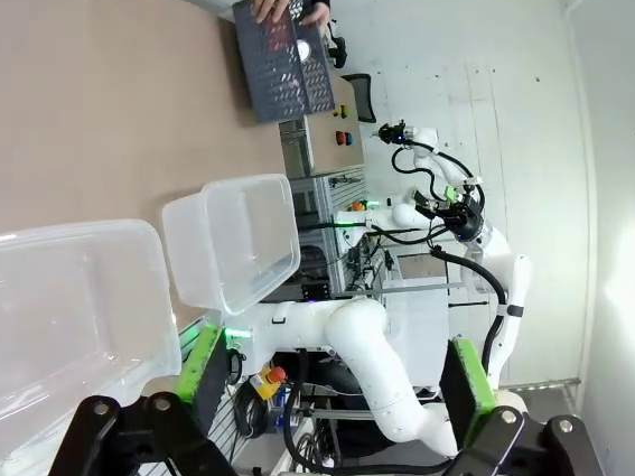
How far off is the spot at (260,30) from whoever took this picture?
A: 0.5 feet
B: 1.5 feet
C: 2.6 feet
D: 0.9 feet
C
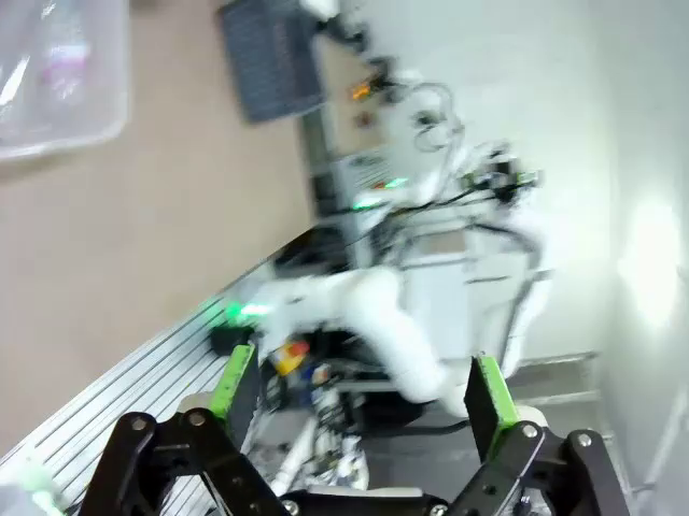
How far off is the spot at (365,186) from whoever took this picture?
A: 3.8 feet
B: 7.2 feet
B
